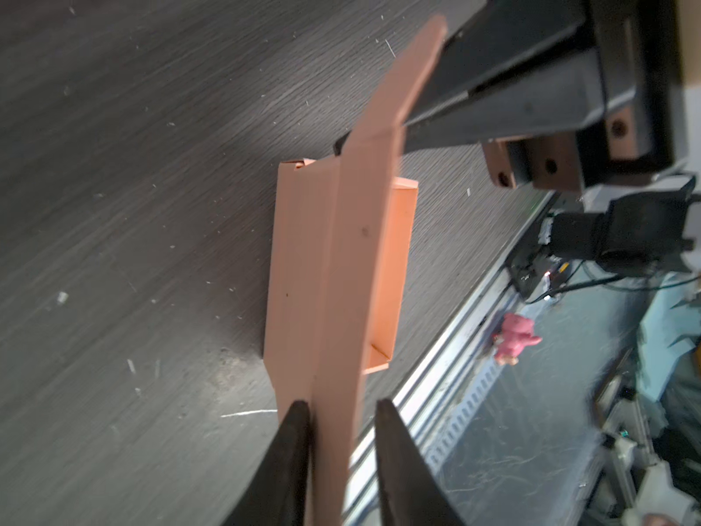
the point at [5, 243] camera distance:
0.16 metres.
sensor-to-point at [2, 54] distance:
0.15 metres.
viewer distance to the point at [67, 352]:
0.18 metres.
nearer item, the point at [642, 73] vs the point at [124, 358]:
The point at [642, 73].
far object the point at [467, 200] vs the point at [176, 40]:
The point at [467, 200].
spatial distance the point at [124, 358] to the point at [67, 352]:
0.03 metres.
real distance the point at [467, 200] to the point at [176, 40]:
0.31 metres.
